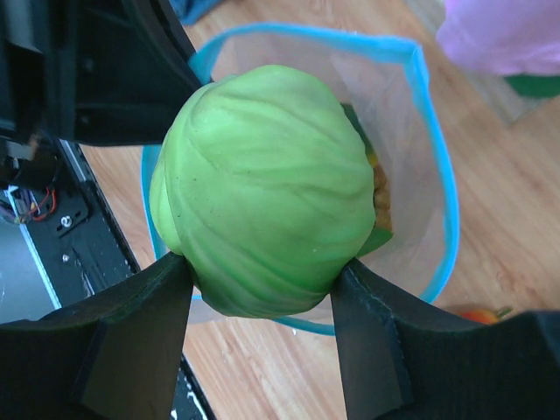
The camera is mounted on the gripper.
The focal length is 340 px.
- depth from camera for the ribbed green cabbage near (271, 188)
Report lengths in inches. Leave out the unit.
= 4.1
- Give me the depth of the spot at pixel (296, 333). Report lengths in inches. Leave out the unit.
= 15.5
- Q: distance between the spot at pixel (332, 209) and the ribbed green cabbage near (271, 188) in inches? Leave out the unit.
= 0.8
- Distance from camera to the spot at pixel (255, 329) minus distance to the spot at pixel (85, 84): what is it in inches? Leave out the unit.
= 10.6
